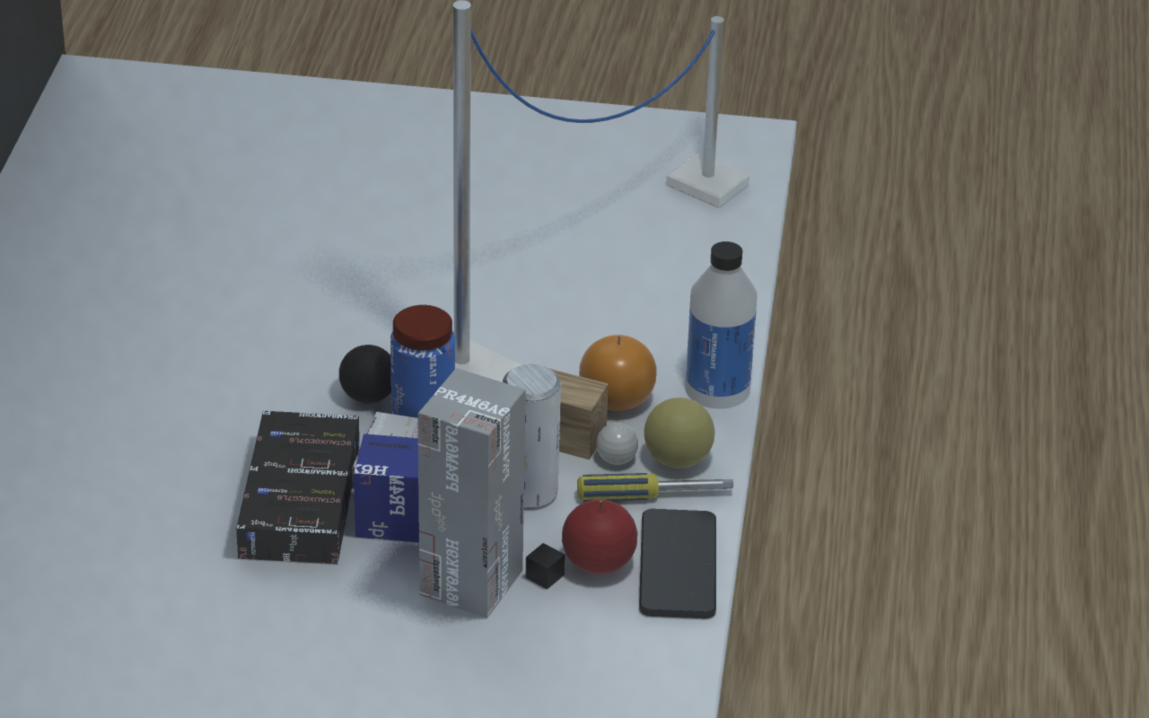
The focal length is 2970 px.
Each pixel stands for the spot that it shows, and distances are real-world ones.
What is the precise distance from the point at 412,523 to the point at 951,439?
1.693m

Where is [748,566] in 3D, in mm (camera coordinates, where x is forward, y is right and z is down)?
(4021, 235, 281)

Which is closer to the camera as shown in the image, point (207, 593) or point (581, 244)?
point (207, 593)

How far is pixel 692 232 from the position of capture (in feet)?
10.237

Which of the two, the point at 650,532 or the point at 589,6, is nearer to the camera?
the point at 650,532

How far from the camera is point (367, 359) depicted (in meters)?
2.844

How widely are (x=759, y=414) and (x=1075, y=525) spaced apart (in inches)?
19.12

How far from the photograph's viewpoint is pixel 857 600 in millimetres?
3971

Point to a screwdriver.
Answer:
(638, 485)

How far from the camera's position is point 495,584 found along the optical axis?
8.637ft

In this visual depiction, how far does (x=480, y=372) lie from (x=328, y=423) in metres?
0.180

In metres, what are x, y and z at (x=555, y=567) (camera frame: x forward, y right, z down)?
(2.665, -0.017, 0.187)

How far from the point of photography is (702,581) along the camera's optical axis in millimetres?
2671

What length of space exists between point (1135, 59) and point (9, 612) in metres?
2.954

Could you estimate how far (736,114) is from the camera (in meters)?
4.922

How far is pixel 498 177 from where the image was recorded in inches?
125.80

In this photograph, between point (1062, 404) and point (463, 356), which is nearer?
point (463, 356)

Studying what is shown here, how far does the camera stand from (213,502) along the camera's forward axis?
9.039 ft

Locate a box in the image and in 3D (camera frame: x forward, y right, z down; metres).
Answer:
(471, 491), at (2.556, -0.088, 0.114)
